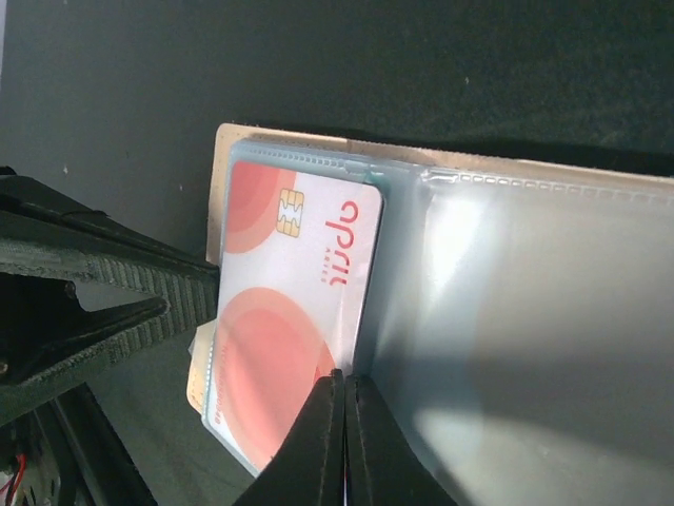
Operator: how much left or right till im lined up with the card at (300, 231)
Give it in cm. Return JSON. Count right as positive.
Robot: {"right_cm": -1.2}
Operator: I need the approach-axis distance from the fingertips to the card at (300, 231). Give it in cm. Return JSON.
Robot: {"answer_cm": 2.7}
